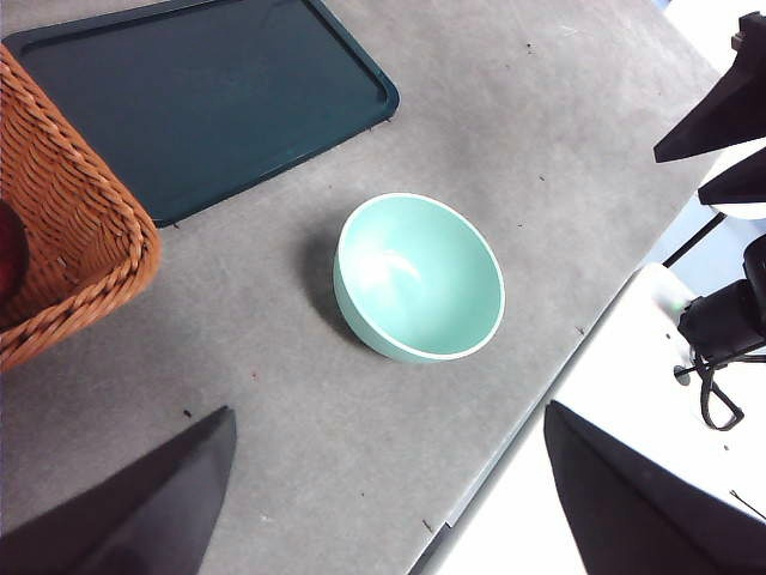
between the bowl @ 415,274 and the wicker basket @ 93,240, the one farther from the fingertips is the bowl.
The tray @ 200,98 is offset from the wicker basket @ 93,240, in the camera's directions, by 0.7 in to the right, 4.5 in up and 4.5 in forward.
